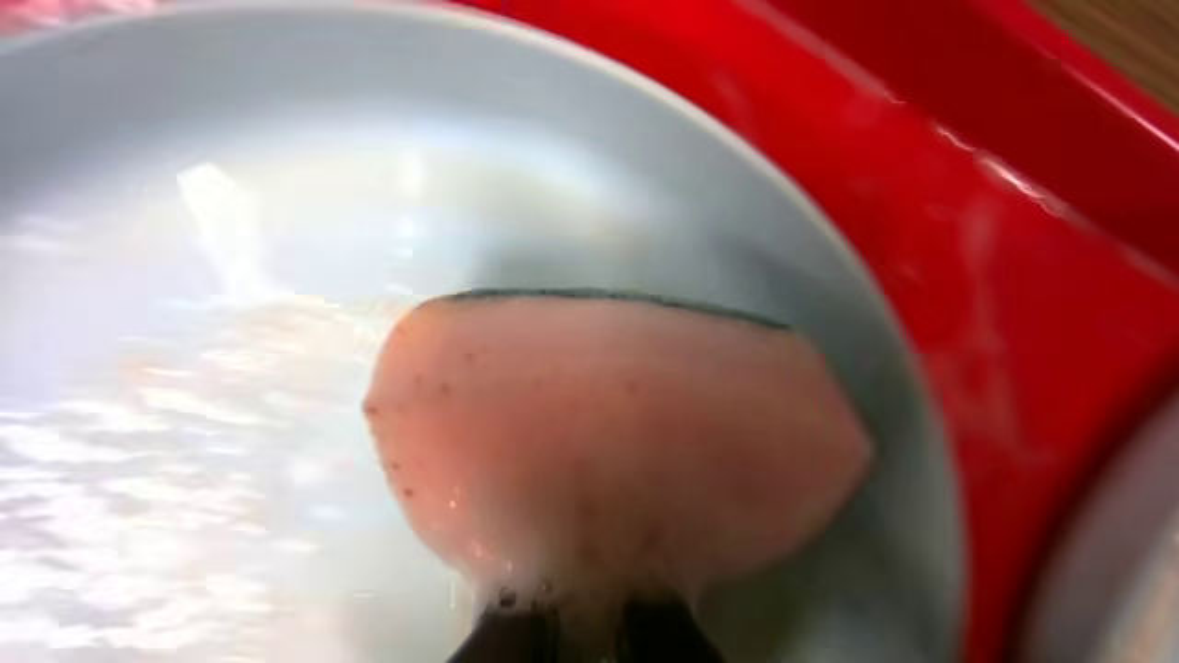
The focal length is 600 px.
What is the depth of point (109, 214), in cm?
8.3
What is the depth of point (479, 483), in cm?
7.8
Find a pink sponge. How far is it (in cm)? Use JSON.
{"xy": [618, 442], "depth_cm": 7.7}
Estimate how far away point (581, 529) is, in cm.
7.3
